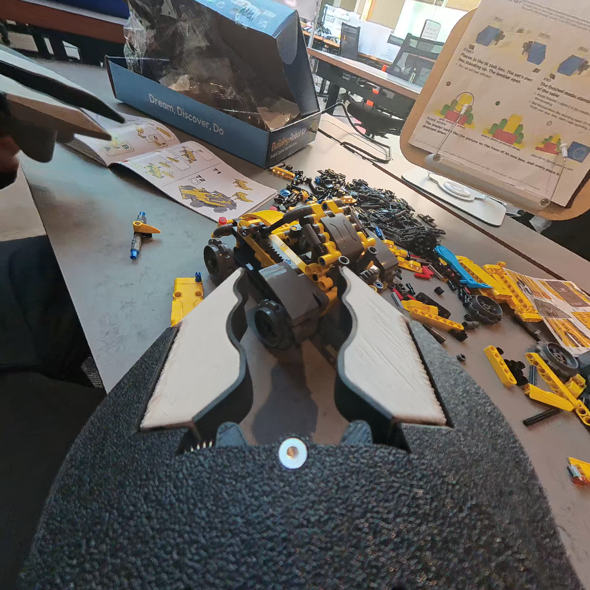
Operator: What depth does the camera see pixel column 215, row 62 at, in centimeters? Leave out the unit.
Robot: 42.5
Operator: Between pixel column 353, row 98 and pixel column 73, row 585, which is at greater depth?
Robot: pixel column 353, row 98
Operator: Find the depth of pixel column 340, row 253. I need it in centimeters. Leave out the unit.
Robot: 17.1
